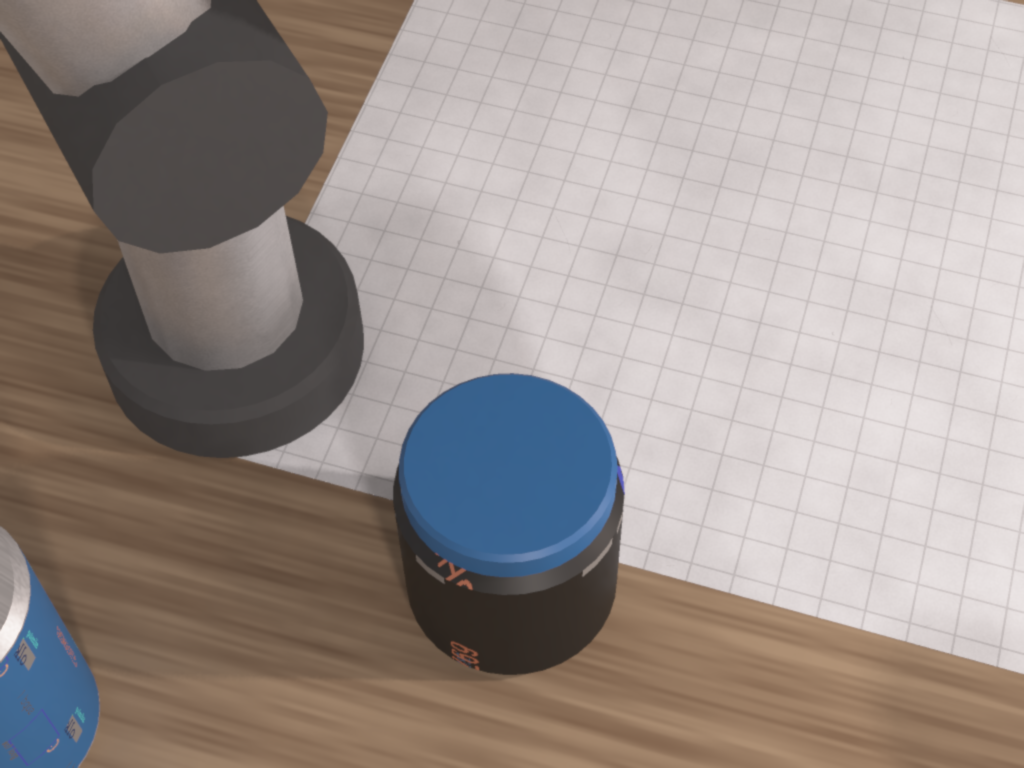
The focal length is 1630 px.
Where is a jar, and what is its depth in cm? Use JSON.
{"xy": [509, 522], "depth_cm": 55.9}
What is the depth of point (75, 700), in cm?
58.9
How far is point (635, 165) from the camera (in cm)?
77.1
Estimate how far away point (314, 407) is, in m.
0.68
